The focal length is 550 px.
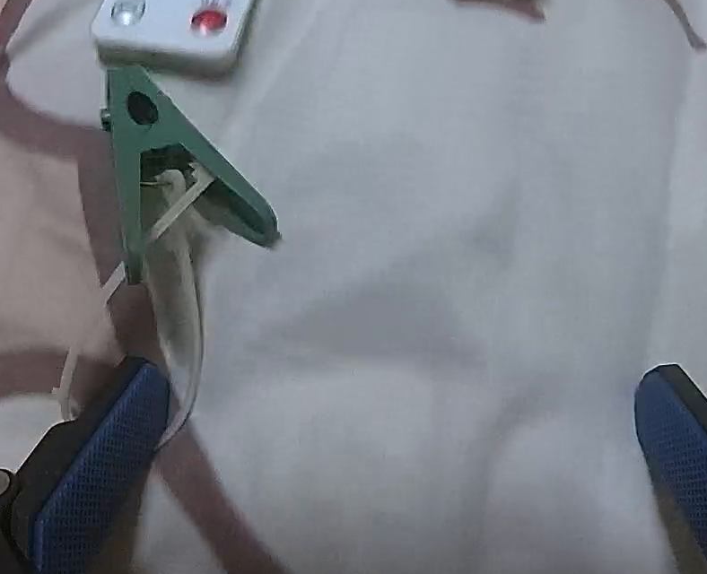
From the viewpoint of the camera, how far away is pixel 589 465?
0.318 feet

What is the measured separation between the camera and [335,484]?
96 mm

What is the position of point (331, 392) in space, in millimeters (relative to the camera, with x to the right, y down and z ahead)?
(-4, 19, 100)

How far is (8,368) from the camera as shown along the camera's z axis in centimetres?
9.8

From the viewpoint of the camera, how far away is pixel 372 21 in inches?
4.79

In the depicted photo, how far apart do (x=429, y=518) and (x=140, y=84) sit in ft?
0.323

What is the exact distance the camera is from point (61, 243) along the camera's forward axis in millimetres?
105

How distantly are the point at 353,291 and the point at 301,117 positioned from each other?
3.9 cm

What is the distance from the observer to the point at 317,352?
0.102m

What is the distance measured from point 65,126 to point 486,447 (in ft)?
0.369

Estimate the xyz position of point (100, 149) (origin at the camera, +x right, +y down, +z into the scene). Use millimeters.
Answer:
(-56, -28, 110)

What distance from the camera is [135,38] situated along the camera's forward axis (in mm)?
112

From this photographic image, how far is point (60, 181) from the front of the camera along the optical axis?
0.355ft

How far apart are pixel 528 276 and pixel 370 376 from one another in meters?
0.036

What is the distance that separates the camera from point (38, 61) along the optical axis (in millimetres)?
117

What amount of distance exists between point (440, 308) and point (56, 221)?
0.268ft

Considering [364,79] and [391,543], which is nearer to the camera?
[391,543]

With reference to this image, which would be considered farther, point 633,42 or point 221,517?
point 633,42

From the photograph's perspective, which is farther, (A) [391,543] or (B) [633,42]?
(B) [633,42]

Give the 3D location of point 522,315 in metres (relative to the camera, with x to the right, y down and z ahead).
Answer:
(0.032, 0.006, 0.104)
